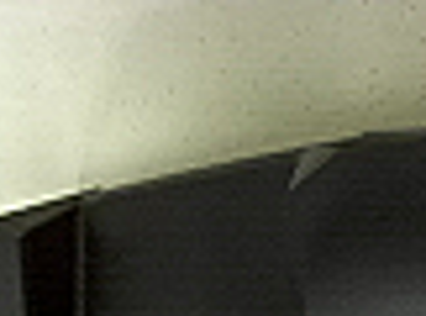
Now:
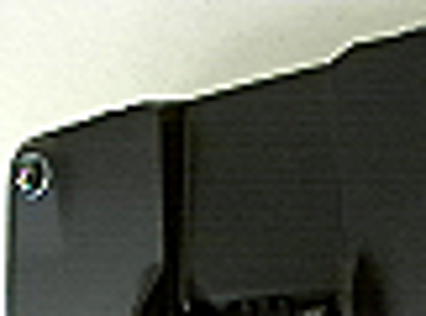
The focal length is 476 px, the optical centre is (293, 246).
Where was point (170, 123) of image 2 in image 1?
[40, 252]
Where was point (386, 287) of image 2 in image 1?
out of view
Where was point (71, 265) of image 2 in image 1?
out of view
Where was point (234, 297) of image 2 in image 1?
out of view
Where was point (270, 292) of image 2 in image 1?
out of view
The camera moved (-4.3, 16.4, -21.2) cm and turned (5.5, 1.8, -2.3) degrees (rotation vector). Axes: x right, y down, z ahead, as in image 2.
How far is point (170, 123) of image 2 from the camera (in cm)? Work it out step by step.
Same point in image 1: (40, 252)
Lens distortion: small
Without the rotation = (40, 252) rotated by (-5.5, -1.8, 2.3) degrees = (18, 288)
Shift in y = 288 - 123 = 165 px
Pixels from centre = 288 - 246 = 42 px
Depth = (focal length * move down - pixels from centre * move ahead) / shift = (476 * 16.4 - 42 * (-21.2)) / 165 = (7806.4 - (-890.4)) / 165 = 8696.8 / 165 = 52.7 cm
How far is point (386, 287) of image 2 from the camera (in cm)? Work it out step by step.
Same point in image 1: out of view, so can't triangulate
Depth ~ 40.0 cm
